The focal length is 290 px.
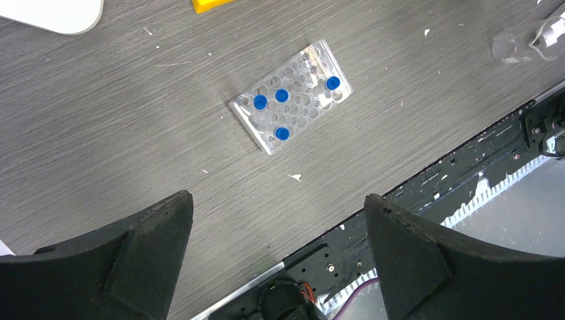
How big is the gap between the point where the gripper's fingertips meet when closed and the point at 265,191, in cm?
23.8

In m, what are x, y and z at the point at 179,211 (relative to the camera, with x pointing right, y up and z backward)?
(-0.046, -0.022, -0.130)

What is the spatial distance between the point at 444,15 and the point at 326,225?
35.2 cm

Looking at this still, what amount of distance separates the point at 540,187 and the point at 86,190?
2.482 feet

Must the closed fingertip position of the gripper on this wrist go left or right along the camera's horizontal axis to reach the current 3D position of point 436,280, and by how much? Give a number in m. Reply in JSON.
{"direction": "right", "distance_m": 0.045}

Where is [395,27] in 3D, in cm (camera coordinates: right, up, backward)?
(15.7, 18.5, -39.5)

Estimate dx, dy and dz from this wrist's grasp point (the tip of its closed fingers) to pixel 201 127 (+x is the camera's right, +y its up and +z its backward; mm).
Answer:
(-94, 59, -194)

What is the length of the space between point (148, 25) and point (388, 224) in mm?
317

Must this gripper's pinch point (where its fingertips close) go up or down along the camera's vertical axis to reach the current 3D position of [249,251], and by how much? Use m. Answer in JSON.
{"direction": "down", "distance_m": 0.106}

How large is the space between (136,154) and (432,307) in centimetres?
32.8

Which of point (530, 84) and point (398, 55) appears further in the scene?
point (530, 84)

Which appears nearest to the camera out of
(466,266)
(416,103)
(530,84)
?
(466,266)

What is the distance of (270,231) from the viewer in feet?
1.312

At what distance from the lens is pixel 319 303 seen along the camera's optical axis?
0.441 meters

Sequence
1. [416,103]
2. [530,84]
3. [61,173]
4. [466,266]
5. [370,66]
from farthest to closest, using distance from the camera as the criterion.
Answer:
[530,84] > [416,103] > [370,66] > [61,173] > [466,266]

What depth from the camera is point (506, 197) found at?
1.736ft

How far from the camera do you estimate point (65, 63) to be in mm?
291

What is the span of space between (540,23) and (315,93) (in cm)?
42.1

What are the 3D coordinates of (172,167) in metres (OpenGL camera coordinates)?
(-0.130, -0.007, -0.343)

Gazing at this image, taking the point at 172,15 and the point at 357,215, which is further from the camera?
the point at 357,215

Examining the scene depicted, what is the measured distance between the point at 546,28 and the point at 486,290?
59.6 centimetres

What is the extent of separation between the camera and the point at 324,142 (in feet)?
1.304

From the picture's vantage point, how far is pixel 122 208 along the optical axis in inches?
13.20

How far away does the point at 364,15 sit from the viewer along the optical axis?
0.377 m

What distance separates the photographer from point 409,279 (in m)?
0.096

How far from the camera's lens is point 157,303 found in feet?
0.350

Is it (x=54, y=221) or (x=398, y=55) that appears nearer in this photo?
(x=54, y=221)
